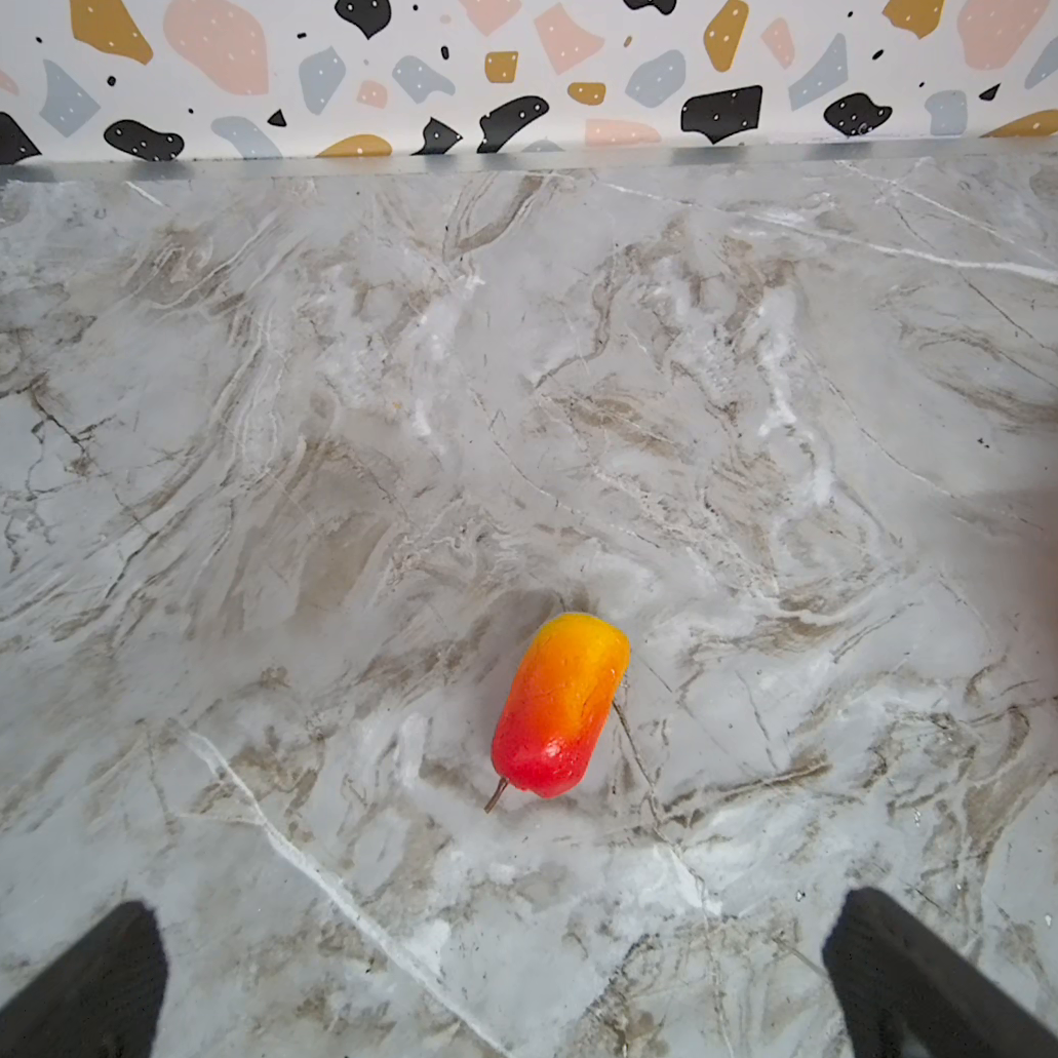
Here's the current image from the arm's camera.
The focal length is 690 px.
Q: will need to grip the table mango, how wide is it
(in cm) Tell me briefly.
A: 4.1 cm or so.
